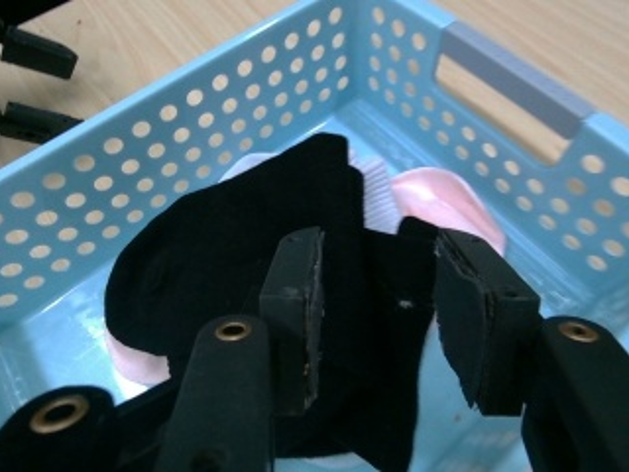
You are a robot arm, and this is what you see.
Estimate, in the real 3D scene, the distance from the basket at 614,197 to the pink cloth at 437,193. No need to be exact. Reply in plain English.
The distance is about 9 cm.
Quick one: depth of the point at 107,270? No need to be exact. Reply in plain English.
25 cm, roughly.
between the pink cloth at 437,193 and the point at 563,201 which is further from camera
Reply in plain English.
Probably the pink cloth at 437,193.
distance camera the basket at 614,197
No need to be exact. Reply in plain English.
Estimated at 17 cm.
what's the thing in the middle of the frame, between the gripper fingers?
It's a piece of black fabric, possibly a sock.
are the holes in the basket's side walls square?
No, the small holes in the walls are round.
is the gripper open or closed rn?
Open, jaws apart
